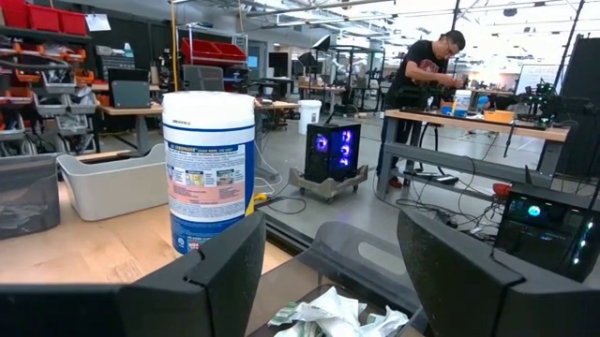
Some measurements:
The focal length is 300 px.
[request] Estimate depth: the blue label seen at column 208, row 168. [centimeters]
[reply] It's roughly 34.7 cm from the lens.
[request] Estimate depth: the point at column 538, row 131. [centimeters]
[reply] It's roughly 152.1 cm from the lens.
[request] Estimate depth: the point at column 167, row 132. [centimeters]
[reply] It's roughly 34.9 cm from the lens.
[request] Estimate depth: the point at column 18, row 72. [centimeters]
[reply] It's roughly 203.4 cm from the lens.
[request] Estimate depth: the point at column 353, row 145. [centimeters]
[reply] It's roughly 256.0 cm from the lens.
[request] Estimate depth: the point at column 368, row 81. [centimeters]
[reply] It's roughly 485.1 cm from the lens.
